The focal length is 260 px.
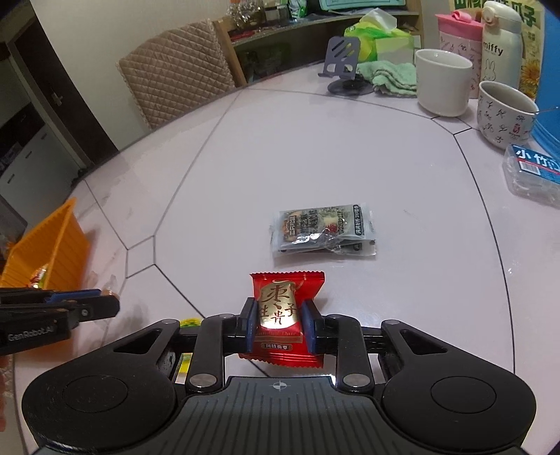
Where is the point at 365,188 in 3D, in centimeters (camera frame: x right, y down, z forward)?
(8.8, -5.4, 25.2)

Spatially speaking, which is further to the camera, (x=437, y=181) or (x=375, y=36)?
(x=375, y=36)

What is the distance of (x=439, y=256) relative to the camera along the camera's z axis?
0.19 m

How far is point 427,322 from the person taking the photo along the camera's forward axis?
0.540 ft

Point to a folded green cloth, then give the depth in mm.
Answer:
(391, 77), 325 mm

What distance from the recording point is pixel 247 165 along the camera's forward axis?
1.058 ft

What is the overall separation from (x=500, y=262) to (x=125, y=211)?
471mm

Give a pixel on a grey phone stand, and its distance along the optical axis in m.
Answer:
[341,62], 0.339 m

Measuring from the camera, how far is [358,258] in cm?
21.2

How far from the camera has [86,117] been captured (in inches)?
82.41

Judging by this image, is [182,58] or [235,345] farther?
[182,58]

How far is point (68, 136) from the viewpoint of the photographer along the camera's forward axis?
2.12m

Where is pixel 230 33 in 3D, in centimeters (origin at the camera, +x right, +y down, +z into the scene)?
(-19.4, -83.2, 78.7)

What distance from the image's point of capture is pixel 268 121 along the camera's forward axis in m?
0.38

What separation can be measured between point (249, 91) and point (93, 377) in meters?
0.56

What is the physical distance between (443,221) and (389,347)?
0.18 meters

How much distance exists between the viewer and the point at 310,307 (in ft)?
0.41

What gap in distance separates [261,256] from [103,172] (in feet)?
1.56

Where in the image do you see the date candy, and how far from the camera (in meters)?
[281, 316], 0.132 meters

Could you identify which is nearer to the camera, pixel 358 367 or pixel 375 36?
pixel 358 367
